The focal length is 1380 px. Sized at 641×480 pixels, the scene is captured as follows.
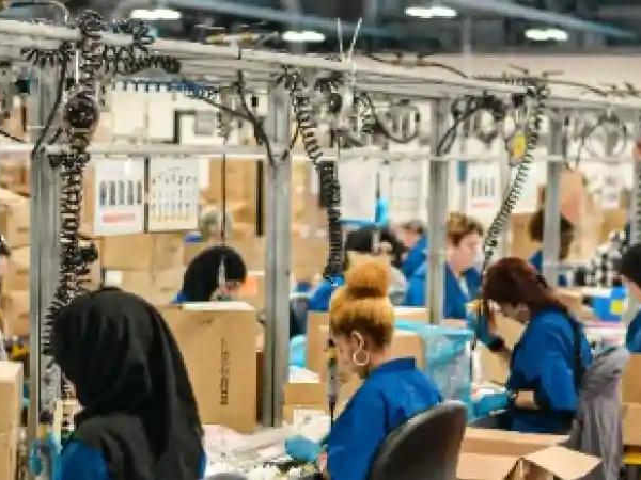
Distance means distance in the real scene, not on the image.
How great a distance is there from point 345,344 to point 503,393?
168 cm

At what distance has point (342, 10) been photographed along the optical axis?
1018 cm

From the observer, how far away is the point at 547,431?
457 cm

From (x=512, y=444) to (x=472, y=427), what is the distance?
1.11 feet

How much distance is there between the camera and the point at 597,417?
14.4 feet

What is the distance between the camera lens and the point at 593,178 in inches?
443

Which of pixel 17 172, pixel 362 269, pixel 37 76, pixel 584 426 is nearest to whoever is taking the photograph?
pixel 37 76

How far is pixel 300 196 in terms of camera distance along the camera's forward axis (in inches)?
360

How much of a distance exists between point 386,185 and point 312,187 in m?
2.83

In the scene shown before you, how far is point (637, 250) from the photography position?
5646mm

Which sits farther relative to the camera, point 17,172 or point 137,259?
point 17,172

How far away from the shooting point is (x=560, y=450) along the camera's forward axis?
4138 millimetres

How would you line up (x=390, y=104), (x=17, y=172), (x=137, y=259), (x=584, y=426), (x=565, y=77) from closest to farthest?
(x=584, y=426) < (x=390, y=104) < (x=137, y=259) < (x=17, y=172) < (x=565, y=77)

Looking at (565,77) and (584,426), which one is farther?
(565,77)

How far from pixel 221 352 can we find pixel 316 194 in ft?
14.3

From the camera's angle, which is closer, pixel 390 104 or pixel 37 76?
pixel 37 76

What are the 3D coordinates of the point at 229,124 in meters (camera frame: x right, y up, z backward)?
(-0.30, 0.38, -4.50)

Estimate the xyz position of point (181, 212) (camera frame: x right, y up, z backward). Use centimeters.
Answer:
(-41, 8, -403)

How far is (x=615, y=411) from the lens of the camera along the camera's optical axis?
448cm

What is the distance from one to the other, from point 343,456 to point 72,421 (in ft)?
2.18

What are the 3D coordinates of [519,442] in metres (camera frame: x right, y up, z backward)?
(0.61, -0.62, -4.24)

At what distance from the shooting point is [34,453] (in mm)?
2964

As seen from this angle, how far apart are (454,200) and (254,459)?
6.28m
